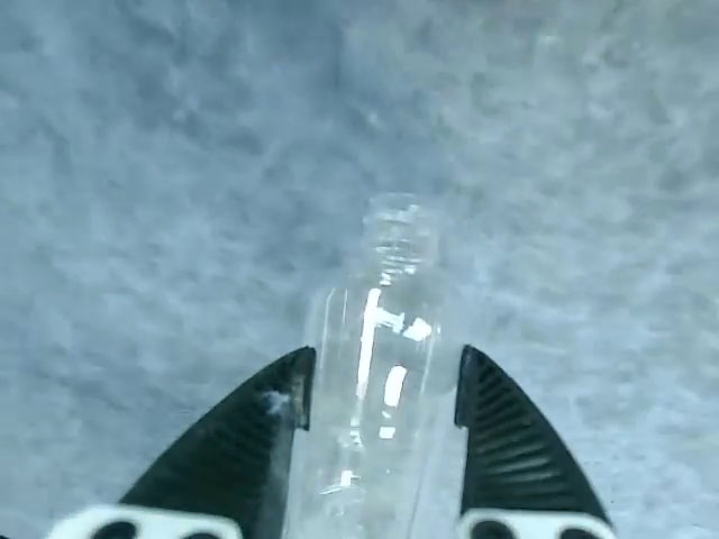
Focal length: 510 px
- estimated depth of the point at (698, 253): 131 mm
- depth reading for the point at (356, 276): 132 mm
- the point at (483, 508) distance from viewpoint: 80 mm
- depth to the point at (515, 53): 112 mm
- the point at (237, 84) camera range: 118 mm
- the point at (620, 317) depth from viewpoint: 140 mm
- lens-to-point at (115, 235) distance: 137 mm
